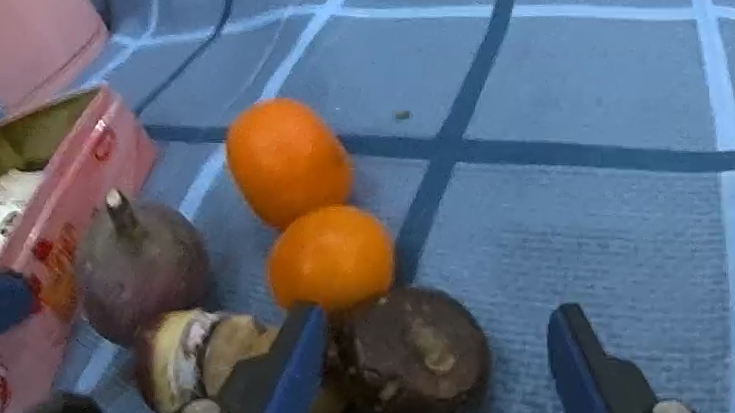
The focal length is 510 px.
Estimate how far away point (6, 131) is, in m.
0.248
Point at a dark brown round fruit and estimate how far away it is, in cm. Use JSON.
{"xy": [421, 360], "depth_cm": 11.3}
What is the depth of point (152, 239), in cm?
13.9
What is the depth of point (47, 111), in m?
0.232
